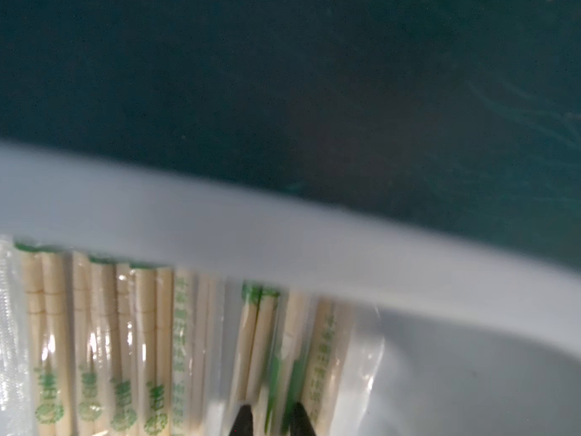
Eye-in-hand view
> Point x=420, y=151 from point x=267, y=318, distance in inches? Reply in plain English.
Around 2.5 in.
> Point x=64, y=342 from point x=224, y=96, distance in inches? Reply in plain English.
Around 3.4 in.
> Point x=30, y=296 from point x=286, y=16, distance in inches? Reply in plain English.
Around 4.1 in.
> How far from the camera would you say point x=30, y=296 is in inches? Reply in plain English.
Estimated at 3.1 in.
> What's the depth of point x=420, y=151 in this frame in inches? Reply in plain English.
Maybe 3.2 in.
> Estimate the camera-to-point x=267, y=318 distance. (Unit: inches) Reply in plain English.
I'd estimate 3.5 in.
